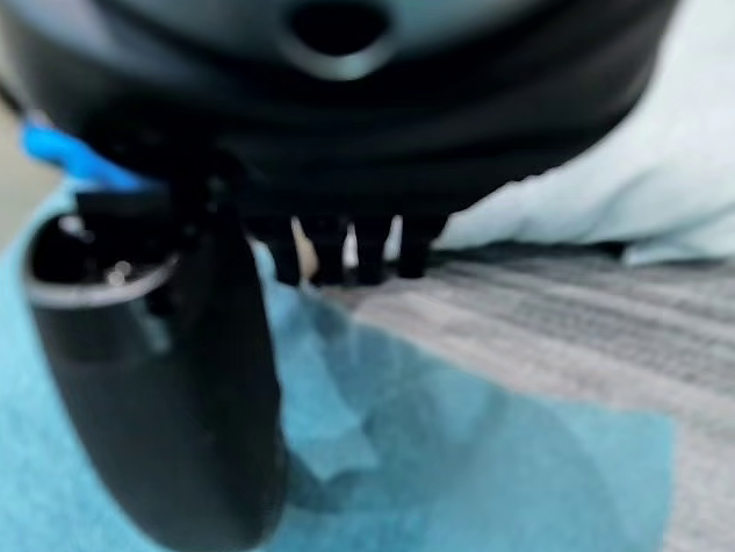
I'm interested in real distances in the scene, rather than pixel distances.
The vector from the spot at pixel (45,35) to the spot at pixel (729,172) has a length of 327 millimeters.
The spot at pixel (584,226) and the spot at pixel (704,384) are 134 millimeters apart.
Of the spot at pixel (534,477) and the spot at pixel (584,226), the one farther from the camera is the spot at pixel (584,226).
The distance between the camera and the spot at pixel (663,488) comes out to 150 millimeters.
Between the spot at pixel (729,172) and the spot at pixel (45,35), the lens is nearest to the spot at pixel (45,35).
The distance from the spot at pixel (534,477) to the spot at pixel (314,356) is 97 millimeters.
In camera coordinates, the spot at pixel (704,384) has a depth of 220 millimeters.
